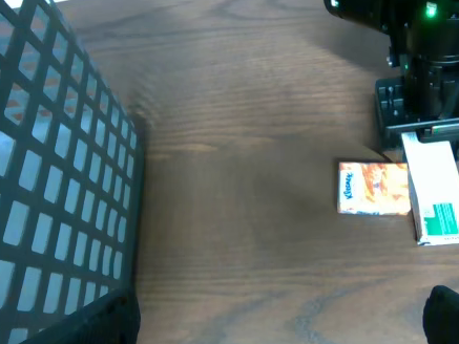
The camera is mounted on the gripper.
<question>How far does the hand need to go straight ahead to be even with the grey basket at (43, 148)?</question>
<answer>153 millimeters.</answer>
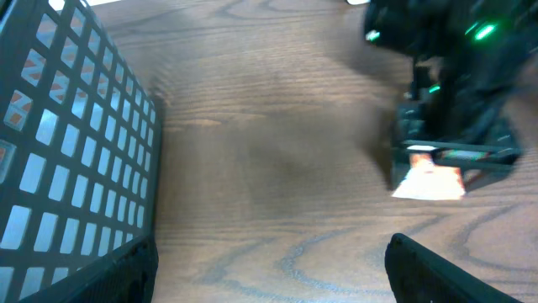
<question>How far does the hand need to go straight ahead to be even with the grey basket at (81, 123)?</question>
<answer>153 millimeters.</answer>
